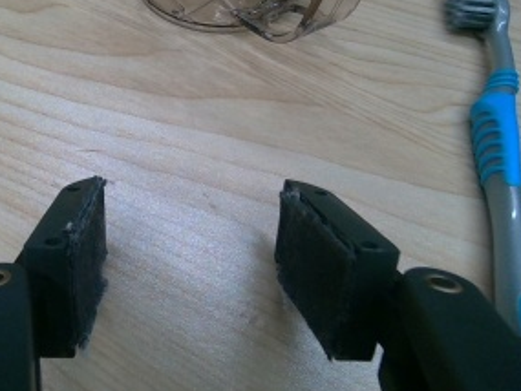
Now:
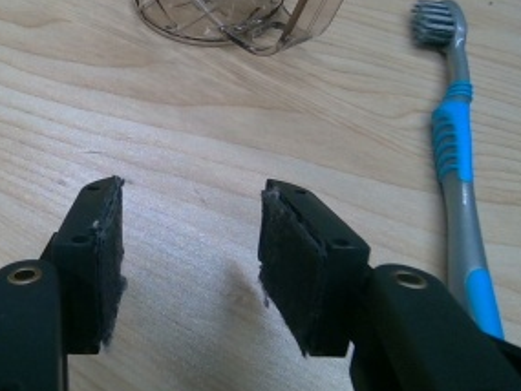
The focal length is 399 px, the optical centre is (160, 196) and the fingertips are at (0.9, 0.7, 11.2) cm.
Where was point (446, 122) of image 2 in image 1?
[488, 117]
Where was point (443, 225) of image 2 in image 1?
[487, 235]
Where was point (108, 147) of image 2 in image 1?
[107, 144]
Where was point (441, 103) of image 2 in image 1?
[481, 95]
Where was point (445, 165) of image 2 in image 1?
[488, 166]
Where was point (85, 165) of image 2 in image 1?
[81, 165]
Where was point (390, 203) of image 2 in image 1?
[425, 208]
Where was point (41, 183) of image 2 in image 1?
[32, 186]
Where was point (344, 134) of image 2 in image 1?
[371, 130]
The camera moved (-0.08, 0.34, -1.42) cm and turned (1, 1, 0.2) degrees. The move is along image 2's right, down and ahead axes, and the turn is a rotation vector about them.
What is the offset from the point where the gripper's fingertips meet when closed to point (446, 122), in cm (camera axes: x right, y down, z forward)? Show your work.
In image 1: (488, 117)
Lens distortion: small
Without the rotation = (488, 117) rotated by (-1, -1, -0.2) degrees = (475, 124)
Disparity in x = 475 - 446 = 29 px
Pixels from centre = 475 - 160 = 315 px
Depth = (focal length * move right - pixels from centre * move ahead) / disparity = (399 * (-0.08) - 315 * (-1.42)) / 29 = (-31.92 - (-447.3)) / 29 = 415.38 / 29 = 14.3 cm
Right of the camera ≈ 10.4 cm
Down from the camera ≈ -2.7 cm
Offset = (right, down, depth) - fingertips = (10.4, -2.7, 14.3) - (0.9, 0.7, 11.2) = (9.5, -3.4, 3.1) cm
If I closed now, would that point be between the fingertips? no
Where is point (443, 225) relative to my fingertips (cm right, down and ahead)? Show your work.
In image 1: (487, 235)
Lens distortion: small
Without the rotation = (487, 235) rotated by (-1, -1, -0.2) degrees = (476, 240)
Disparity in x = 476 - 443 = 33 px
Pixels from centre = 476 - 160 = 316 px
Depth = (focal length * move right - pixels from centre * move ahead) / disparity = (399 * (-0.08) - 316 * (-1.42)) / 33 = (-31.92 - (-448.72)) / 33 = 416.8 / 33 = 12.6 cm
Right of the camera = (x - centre x) * depth / focal length = (443 - 160) * 12.6 / 399 = 8.9 cm
Down from the camera = (y - centre y) * depth / focal length = (225 - 196) * 12.6 / 399 = 0.9 cm
Offset = (right, down, depth) - fingertips = (8.9, 0.9, 12.6) - (0.9, 0.7, 11.2) = (8.0, 0.2, 1.4) cm
If I closed now, would that point be between the fingertips? no
